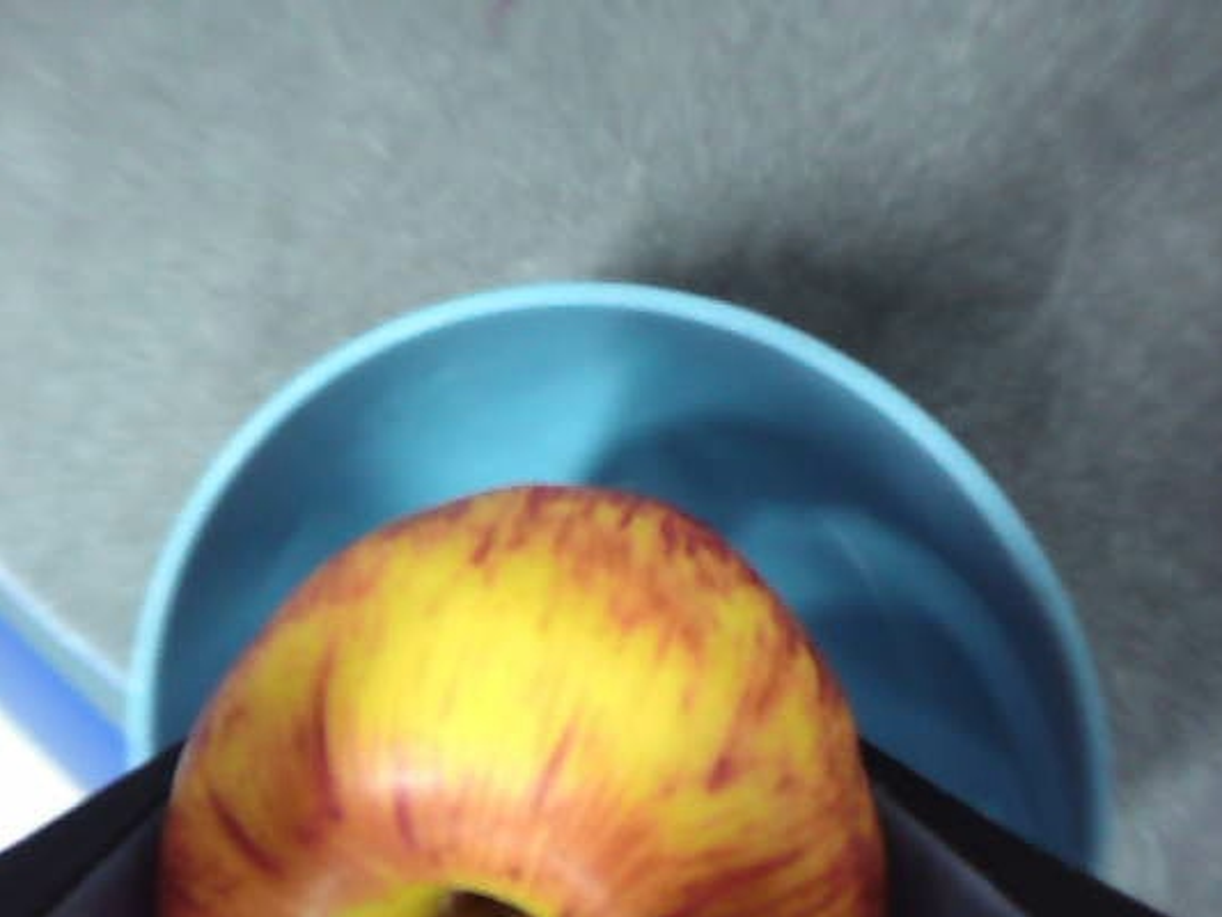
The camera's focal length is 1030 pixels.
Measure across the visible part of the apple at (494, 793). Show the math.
True span ≈ 6.3 cm
Edges: (170, 793), (870, 793)
Apparent span = 870 - 170 = 700 px
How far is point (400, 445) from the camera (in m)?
0.16
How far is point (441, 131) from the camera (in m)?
0.18
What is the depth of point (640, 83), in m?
0.17
